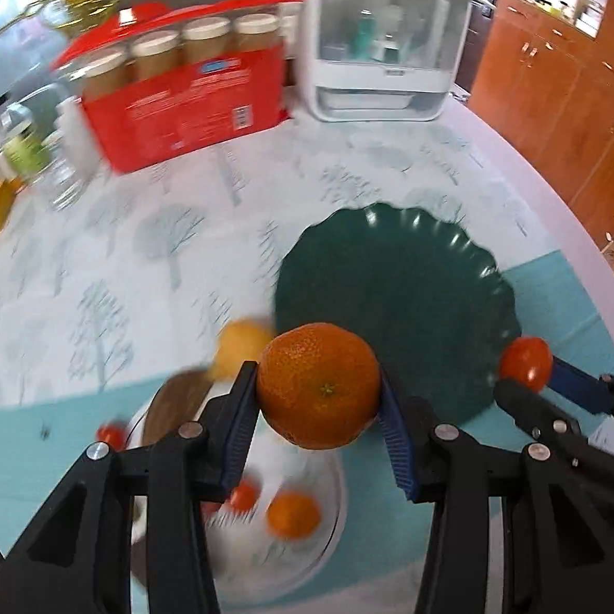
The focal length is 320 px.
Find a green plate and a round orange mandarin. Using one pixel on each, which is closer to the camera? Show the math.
Green plate: at (398, 296), depth ≈ 30.5 cm
Round orange mandarin: at (318, 386), depth ≈ 9.6 cm
Compare the depths: 9.6 < 30.5
Answer: round orange mandarin
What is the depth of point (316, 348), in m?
0.101
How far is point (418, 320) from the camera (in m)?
0.293
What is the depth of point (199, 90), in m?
0.340
